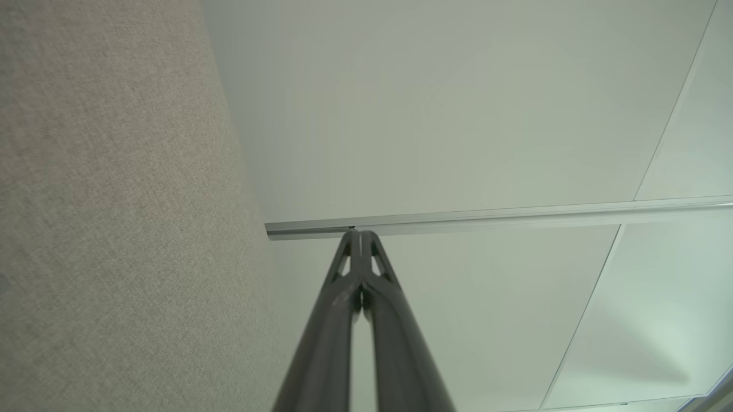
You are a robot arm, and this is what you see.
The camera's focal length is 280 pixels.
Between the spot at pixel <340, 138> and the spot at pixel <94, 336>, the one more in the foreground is the spot at pixel <94, 336>.
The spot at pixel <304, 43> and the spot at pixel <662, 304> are 1.09 m apart.
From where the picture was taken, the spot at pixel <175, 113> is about 0.23 m away.
